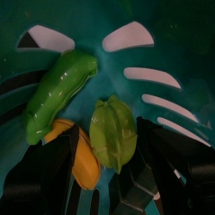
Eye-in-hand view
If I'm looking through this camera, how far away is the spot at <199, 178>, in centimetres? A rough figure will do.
7 cm from the camera.
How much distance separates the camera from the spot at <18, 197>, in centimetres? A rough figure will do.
About 7 cm from the camera.
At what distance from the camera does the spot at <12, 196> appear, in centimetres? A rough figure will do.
Its depth is about 7 cm.
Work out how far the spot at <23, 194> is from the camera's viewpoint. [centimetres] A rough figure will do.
The depth is 7 cm.
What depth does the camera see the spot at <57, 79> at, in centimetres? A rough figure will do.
Its depth is about 13 cm.
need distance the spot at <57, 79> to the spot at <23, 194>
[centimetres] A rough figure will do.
About 8 cm, straight-line.
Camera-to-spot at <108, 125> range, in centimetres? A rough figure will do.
It's 15 cm away.
